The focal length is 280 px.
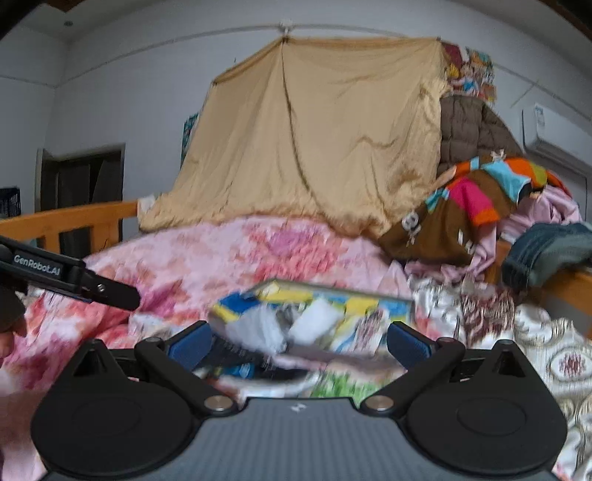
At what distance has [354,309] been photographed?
582mm

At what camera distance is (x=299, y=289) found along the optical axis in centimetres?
67.3

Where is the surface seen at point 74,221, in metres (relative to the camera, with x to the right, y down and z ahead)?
(-0.618, -0.098, 0.565)

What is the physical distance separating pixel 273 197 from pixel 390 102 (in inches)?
29.54

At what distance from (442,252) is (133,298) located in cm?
65.6

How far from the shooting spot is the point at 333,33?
1.171m

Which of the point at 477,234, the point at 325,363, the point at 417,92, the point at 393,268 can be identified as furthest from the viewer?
the point at 417,92

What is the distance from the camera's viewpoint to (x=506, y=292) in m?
0.407

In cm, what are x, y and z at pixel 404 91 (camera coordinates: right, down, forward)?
(51.3, -80.7, 108.9)

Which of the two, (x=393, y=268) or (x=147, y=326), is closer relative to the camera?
(x=147, y=326)

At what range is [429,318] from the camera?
0.515m

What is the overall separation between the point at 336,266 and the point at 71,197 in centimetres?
219.4

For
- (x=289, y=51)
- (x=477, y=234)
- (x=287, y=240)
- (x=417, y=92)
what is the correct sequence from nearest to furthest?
(x=477, y=234) < (x=287, y=240) < (x=417, y=92) < (x=289, y=51)

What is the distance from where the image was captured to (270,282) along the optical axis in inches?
27.05

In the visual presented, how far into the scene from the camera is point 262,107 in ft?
3.796

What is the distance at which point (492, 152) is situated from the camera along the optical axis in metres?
0.739

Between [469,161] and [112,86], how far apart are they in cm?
222.8

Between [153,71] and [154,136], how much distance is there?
492 millimetres

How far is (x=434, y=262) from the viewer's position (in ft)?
2.125

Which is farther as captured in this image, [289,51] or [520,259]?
[289,51]

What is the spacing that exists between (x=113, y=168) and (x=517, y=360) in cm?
209.6

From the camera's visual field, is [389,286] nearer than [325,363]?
No

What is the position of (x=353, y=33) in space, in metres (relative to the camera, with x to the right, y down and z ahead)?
(0.305, -1.272, 1.157)
